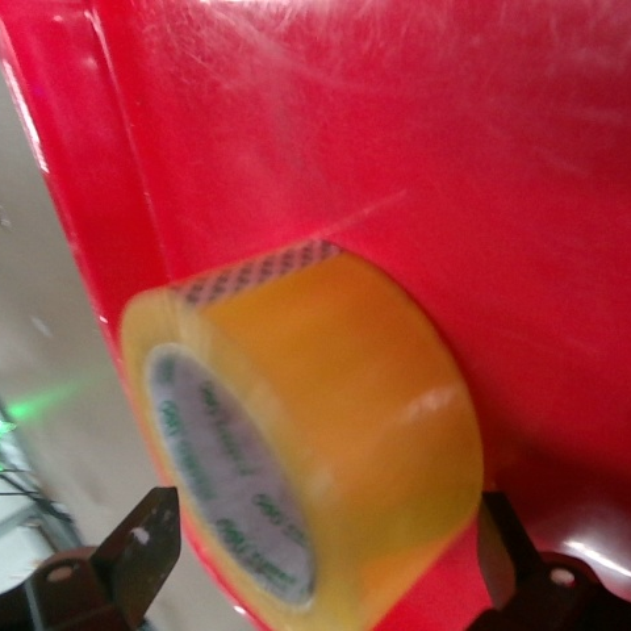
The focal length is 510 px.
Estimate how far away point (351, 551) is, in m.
0.11
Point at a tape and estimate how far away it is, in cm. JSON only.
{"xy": [337, 434], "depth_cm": 10.7}
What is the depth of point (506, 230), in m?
0.11
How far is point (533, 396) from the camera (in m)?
0.12
